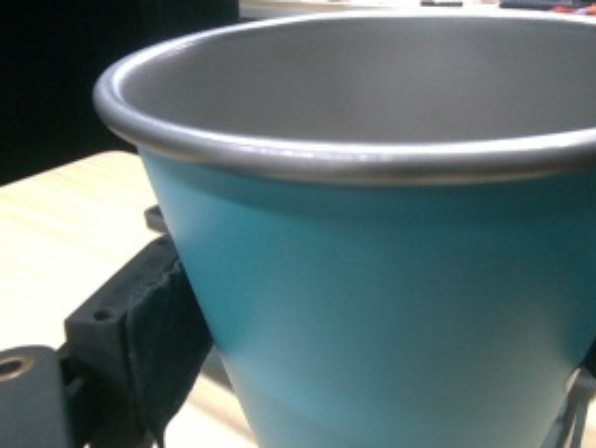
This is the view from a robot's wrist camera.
the point at (446, 302) observed depth: 48 millimeters
the point at (128, 182) distance to camera: 564 millimeters
the point at (74, 294) camera distance: 380 millimeters
camera-to-point at (78, 205) distance: 516 millimeters
camera depth of the point at (209, 425): 265 millimeters
the point at (57, 14) distance from viewpoint: 929 millimeters
